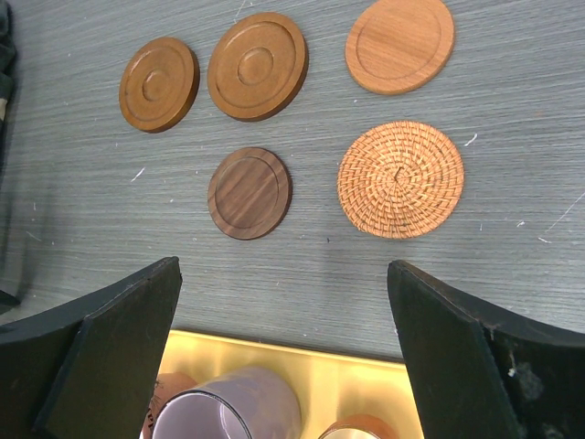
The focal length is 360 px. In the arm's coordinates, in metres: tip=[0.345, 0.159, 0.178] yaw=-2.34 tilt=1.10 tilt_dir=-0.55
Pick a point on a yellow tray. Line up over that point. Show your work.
Yellow tray: pixel (335, 388)
Where the gripper would land: (363, 278)
Error right in the image ≈ -0.026 m
Error up in the image ≈ -0.088 m
Image right, in the arm's axes = (cos(yaw), sin(yaw)) = (cos(-2.34), sin(-2.34)) = (-0.696, -0.718)
Image up, in the arm's axes = (-sin(yaw), cos(yaw)) = (0.718, -0.696)
Move = error right * image right + error up * image up = -0.026 * (-0.696, -0.718) + (-0.088) * (0.718, -0.696) = (-0.045, 0.080) m
Target = tip + move = (0.345, 0.159) + (-0.045, 0.080) = (0.300, 0.239) m
Distance to move = sqrt((-0.045)^2 + 0.080^2) = 0.092 m
Lined up before moving (within 0.02 m)? 0.092 >= 0.02, so no
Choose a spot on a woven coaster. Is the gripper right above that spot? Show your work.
Woven coaster: pixel (400, 171)
Where the gripper would land: (363, 278)
Error right in the image ≈ 0.035 m
Error up in the image ≈ 0.084 m
Image right, in the arm's axes = (cos(yaw), sin(yaw)) = (cos(-2.34), sin(-2.34)) = (-0.696, -0.718)
Image up, in the arm's axes = (-sin(yaw), cos(yaw)) = (0.718, -0.696)
Move = error right * image right + error up * image up = 0.035 * (-0.696, -0.718) + 0.084 * (0.718, -0.696) = (0.036, -0.084) m
Target = tip + move = (0.345, 0.159) + (0.036, -0.084) = (0.381, 0.075) m
Distance to move = sqrt(0.036^2 + (-0.084)^2) = 0.091 m
Lined up (within 0.02 m)? 0.091 >= 0.02, so no
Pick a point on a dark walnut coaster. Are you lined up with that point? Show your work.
Dark walnut coaster: pixel (250, 187)
Where the gripper would land: (363, 278)
Error right in the image ≈ -0.102 m
Error up in the image ≈ 0.088 m
Image right, in the arm's axes = (cos(yaw), sin(yaw)) = (cos(-2.34), sin(-2.34)) = (-0.696, -0.718)
Image up, in the arm's axes = (-sin(yaw), cos(yaw)) = (0.718, -0.696)
Move = error right * image right + error up * image up = -0.102 * (-0.696, -0.718) + 0.088 * (0.718, -0.696) = (0.134, 0.012) m
Target = tip + move = (0.345, 0.159) + (0.134, 0.012) = (0.479, 0.171) m
Distance to move = sqrt(0.134^2 + 0.012^2) = 0.135 m
Lined up (within 0.02 m)? 0.135 >= 0.02, so no
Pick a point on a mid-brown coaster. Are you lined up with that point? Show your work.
Mid-brown coaster: pixel (159, 84)
Where the gripper would land: (363, 278)
Error right in the image ≈ -0.218 m
Error up in the image ≈ 0.220 m
Image right, in the arm's axes = (cos(yaw), sin(yaw)) = (cos(-2.34), sin(-2.34)) = (-0.696, -0.718)
Image up, in the arm's axes = (-sin(yaw), cos(yaw)) = (0.718, -0.696)
Move = error right * image right + error up * image up = -0.218 * (-0.696, -0.718) + 0.220 * (0.718, -0.696) = (0.310, 0.003) m
Target = tip + move = (0.345, 0.159) + (0.310, 0.003) = (0.655, 0.162) m
Distance to move = sqrt(0.310^2 + 0.003^2) = 0.310 m
Lined up (within 0.02 m)? 0.310 >= 0.02, so no
